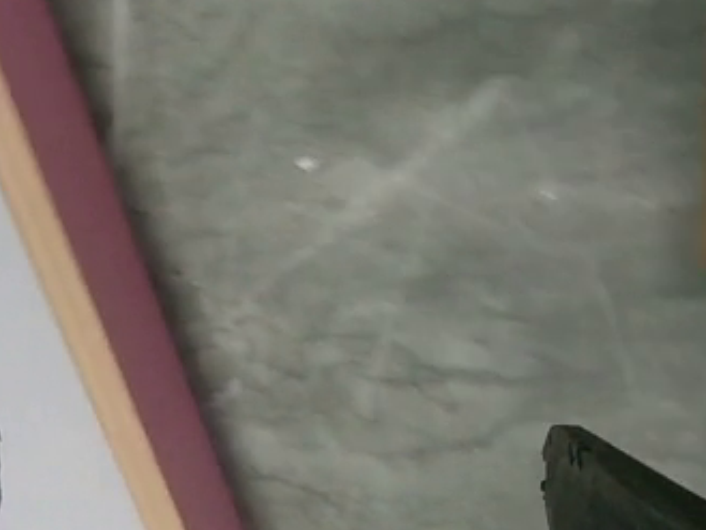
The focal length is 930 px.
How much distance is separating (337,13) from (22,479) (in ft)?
0.666

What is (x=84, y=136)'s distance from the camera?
214 mm

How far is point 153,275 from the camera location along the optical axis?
23.1 centimetres

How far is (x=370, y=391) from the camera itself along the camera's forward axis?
21.5 cm

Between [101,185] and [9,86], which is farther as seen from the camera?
[101,185]

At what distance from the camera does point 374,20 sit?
0.571 feet

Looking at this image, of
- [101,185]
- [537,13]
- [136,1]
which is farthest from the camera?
[101,185]

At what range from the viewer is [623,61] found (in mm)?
157

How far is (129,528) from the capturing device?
0.283 meters

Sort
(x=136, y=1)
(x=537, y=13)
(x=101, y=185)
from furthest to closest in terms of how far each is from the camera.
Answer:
(x=101, y=185) > (x=136, y=1) > (x=537, y=13)

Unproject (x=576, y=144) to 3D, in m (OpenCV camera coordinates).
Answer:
(0.039, -0.021, 0.167)

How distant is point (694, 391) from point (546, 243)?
39 millimetres

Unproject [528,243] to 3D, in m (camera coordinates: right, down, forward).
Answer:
(0.033, -0.004, 0.180)

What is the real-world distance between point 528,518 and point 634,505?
0.350 ft

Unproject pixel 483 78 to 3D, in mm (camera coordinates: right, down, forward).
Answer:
(23, -33, 169)

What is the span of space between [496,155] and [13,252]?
144 millimetres

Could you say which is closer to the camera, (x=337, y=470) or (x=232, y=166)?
(x=232, y=166)

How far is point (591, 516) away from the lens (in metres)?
0.124

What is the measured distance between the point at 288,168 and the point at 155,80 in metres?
0.036

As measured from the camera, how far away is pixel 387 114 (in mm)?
181

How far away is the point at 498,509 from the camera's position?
0.700 ft

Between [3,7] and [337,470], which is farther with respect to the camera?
[337,470]

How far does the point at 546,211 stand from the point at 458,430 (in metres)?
0.059
